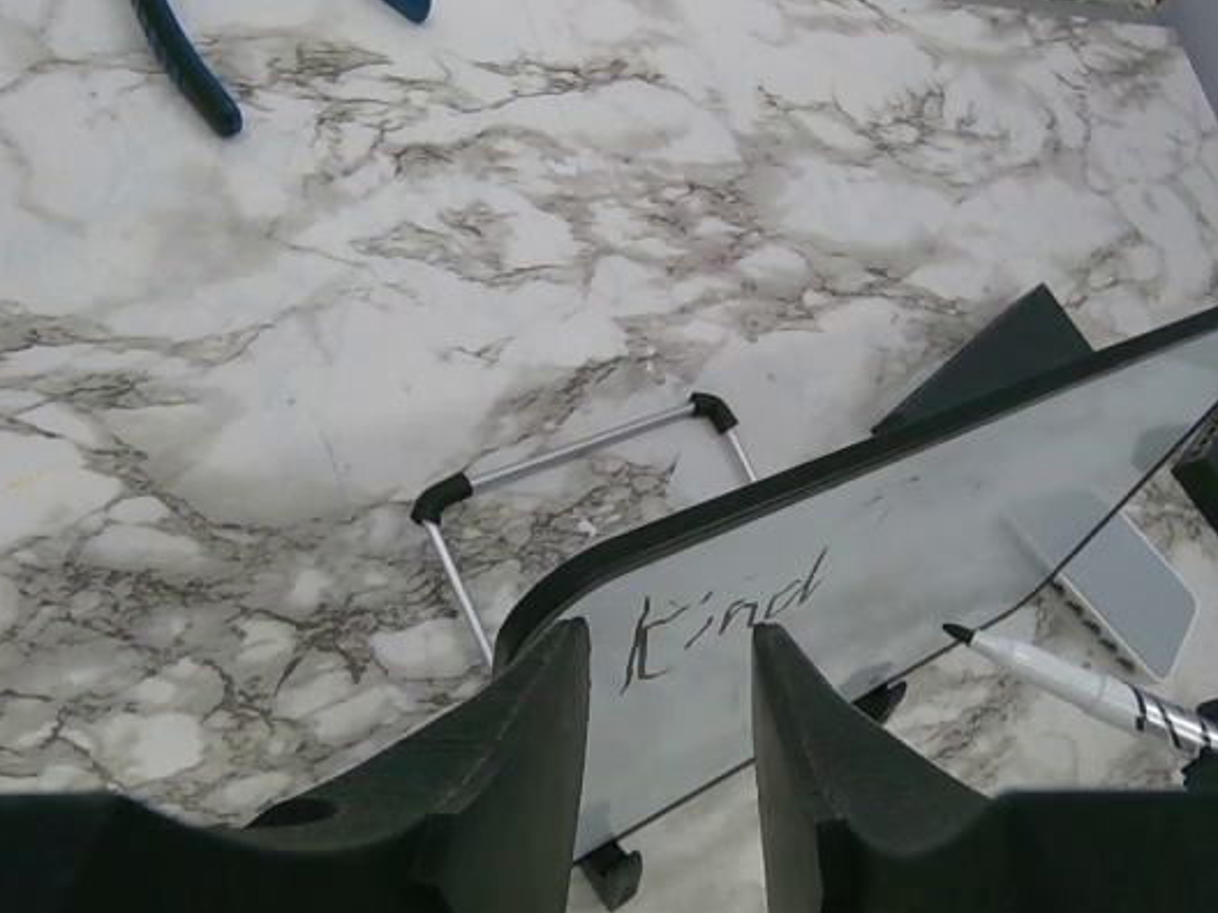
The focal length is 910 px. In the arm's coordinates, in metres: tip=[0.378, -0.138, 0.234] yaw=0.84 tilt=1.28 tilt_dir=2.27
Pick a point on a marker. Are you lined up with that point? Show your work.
Marker: at (1096, 692)
Going straight down, the gripper lands at: (436, 775)
Gap right in the picture ≈ 0.103 m
Gap up in the picture ≈ 0.001 m
Picture right, in the arm's axes = (cos(yaw), sin(yaw)) = (cos(0.84), sin(0.84)) = (0.667, 0.745)
Picture up, in the arm's axes = (-sin(yaw), cos(yaw)) = (-0.745, 0.667)
Move = gap right * picture right + gap up * picture up = 0.103 * (0.667, 0.745) + 0.001 * (-0.745, 0.667) = (0.068, 0.077) m
Goal = tip + move = (0.378, -0.138) + (0.068, 0.077) = (0.446, -0.061) m
Length of the move = sqrt(0.068^2 + 0.077^2) = 0.103 m
Lined up (within 0.02 m)? 0.103 >= 0.02, so no
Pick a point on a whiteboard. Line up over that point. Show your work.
Whiteboard: at (879, 542)
Going straight down, the gripper lands at: (436, 775)
Gap right in the picture ≈ 0.080 m
Gap up in the picture ≈ 0.047 m
Picture right, in the arm's axes = (cos(yaw), sin(yaw)) = (cos(0.84), sin(0.84)) = (0.667, 0.745)
Picture up, in the arm's axes = (-sin(yaw), cos(yaw)) = (-0.745, 0.667)
Move = gap right * picture right + gap up * picture up = 0.080 * (0.667, 0.745) + 0.047 * (-0.745, 0.667) = (0.018, 0.091) m
Goal = tip + move = (0.378, -0.138) + (0.018, 0.091) = (0.396, -0.047) m
Length of the move = sqrt(0.018^2 + 0.091^2) = 0.093 m
Lined up already (within 0.02 m)? 0.093 >= 0.02, so no
